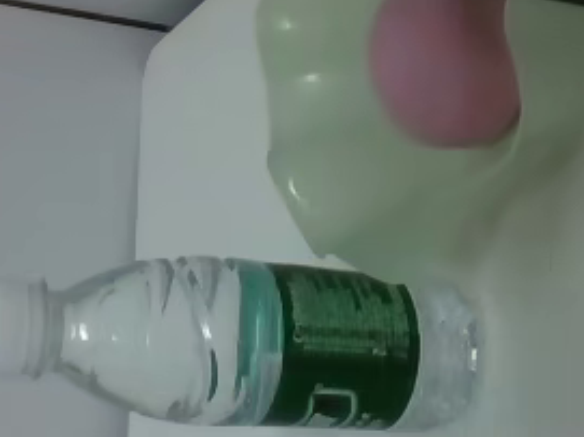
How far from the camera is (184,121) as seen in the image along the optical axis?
829mm

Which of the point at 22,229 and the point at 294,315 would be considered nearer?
the point at 294,315

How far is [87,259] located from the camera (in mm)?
893

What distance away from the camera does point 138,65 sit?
3.017ft

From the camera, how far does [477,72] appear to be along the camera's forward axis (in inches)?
17.40

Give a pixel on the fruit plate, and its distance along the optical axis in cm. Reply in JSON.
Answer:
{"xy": [343, 149], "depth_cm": 52.3}

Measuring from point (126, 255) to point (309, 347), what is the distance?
473mm

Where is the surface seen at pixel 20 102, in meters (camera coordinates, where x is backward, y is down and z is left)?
(-0.884, -0.078, 0.181)

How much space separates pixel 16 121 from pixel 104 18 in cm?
9.6

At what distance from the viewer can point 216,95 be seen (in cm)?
77.9

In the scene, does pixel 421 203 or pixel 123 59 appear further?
pixel 123 59

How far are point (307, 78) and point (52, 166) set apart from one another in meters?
0.387

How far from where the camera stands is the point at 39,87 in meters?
0.891

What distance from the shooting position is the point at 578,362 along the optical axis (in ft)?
1.392

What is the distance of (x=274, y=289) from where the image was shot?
1.482 ft

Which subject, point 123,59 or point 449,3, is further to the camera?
point 123,59

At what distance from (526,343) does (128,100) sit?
1.696 feet

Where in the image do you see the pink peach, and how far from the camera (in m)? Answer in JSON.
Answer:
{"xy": [445, 63], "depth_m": 0.443}

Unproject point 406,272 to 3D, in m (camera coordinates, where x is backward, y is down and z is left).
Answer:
(-0.493, 0.020, -0.043)

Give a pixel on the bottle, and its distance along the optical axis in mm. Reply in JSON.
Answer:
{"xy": [233, 354], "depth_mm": 440}
